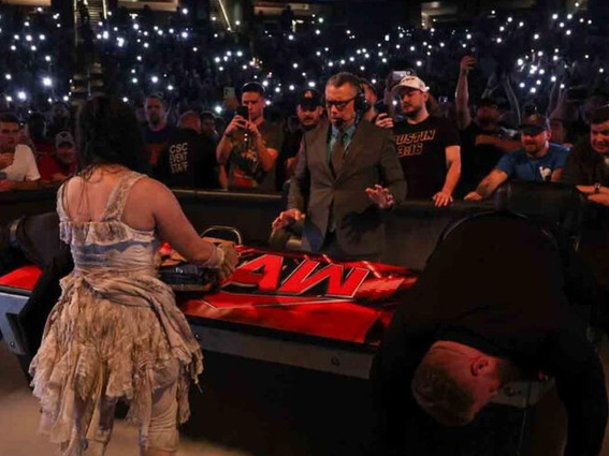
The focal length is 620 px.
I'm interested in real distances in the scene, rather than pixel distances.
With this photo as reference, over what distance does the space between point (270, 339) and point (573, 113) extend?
196 inches

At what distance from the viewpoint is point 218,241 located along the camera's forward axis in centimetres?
280

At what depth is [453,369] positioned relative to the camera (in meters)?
1.74

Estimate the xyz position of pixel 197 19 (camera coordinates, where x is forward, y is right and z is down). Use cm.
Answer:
(2263, -396, -768)

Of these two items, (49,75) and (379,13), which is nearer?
(49,75)

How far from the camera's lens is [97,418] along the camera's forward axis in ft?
7.46

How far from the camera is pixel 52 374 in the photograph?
2.26m

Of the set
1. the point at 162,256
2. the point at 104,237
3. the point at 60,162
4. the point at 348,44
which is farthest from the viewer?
the point at 348,44

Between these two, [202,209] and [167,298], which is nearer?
[167,298]

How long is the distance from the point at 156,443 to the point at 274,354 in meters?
0.58

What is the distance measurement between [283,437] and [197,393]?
47 centimetres

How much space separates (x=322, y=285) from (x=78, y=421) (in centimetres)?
119

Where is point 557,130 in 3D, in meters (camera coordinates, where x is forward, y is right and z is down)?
(5.80, 2.36, -0.91)

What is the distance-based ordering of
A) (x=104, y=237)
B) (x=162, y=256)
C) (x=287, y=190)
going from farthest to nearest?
(x=287, y=190)
(x=162, y=256)
(x=104, y=237)

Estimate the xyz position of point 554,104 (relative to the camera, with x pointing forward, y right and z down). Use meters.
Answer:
(9.45, 3.80, -1.87)

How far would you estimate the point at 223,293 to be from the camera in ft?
9.43

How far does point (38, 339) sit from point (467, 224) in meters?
2.02

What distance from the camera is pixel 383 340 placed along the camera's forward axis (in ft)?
6.46

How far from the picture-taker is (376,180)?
11.6 feet

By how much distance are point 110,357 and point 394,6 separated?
24444 mm

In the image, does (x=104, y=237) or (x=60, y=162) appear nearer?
(x=104, y=237)

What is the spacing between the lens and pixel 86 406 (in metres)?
2.27

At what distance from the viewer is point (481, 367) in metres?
1.78
